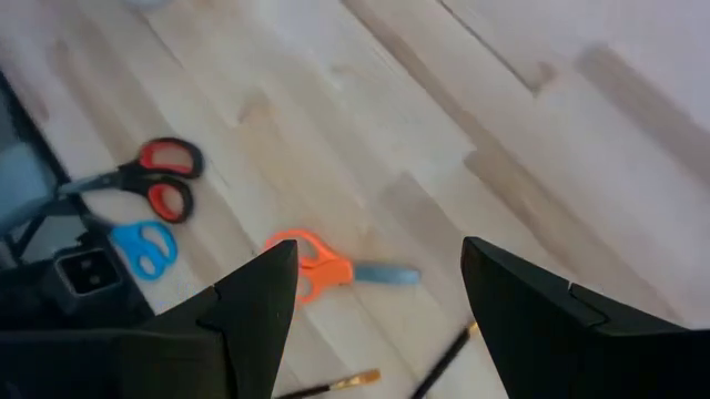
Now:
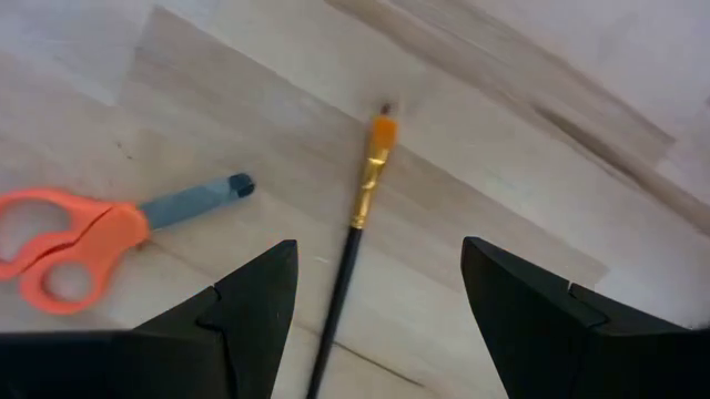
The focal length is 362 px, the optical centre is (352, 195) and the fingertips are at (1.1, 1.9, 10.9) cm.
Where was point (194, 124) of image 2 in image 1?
[400, 233]
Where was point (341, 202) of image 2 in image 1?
[466, 312]
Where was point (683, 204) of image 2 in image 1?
out of view
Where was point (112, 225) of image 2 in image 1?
[335, 267]
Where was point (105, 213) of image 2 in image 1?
[334, 260]
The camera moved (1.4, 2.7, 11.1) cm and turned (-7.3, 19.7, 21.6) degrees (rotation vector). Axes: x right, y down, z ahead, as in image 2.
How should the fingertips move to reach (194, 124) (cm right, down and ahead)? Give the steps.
Same point in image 1: (400, 233)
Lens distortion: small
Corrected for the turn = (400, 233) rotated by (7.3, -19.7, -21.6) degrees = (279, 191)
Disparity in x = 279 - 194 = 85 px
Pixels from centre = 279 - 352 = -73 px
Depth = (focal length * move right - pixels from centre * move ahead) / disparity = (362 * 1.4 - (-73) * 11.1) / 85 = (506.8 - (-810.3)) / 85 = 1317.1 / 85 = 15.5 cm
Right of the camera = (x - centre x) * depth / focal length = (194 - 352) * 15.5 / 362 = -6.8 cm
Down from the camera = (y - centre y) * depth / focal length = (124 - 195) * 15.5 / 362 = -3.0 cm
Offset = (right, down, depth) - fingertips = (-6.8, -3.0, 15.5) - (1.1, 1.9, 10.9) = (-7.9, -4.9, 4.6) cm
If I closed now, would that point be between the fingertips? no
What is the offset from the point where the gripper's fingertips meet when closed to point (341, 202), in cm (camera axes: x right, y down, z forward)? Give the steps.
Same point in image 1: (466, 312)
Lens distortion: small
Corrected for the turn = (466, 312) rotated by (7.3, -19.7, -21.6) degrees = (363, 235)
Disparity in y = 235 - 202 = 33 px
Pixels from centre = 235 - 195 = 40 px
Depth = (focal length * move down - pixels from centre * move ahead) / disparity = (362 * 2.7 - 40 * 11.1) / 33 = (977.4 - 444) / 33 = 533.4 / 33 = 16.2 cm
Right of the camera = (x - centre x) * depth / focal length = (341 - 352) * 16.2 / 362 = -0.5 cm
Down from the camera = (y - centre y) * depth / focal length = (202 - 195) * 16.2 / 362 = 0.3 cm
Offset = (right, down, depth) - fingertips = (-0.5, 0.3, 16.2) - (1.1, 1.9, 10.9) = (-1.6, -1.6, 5.3) cm
If I closed now, would that point be between the fingertips? no
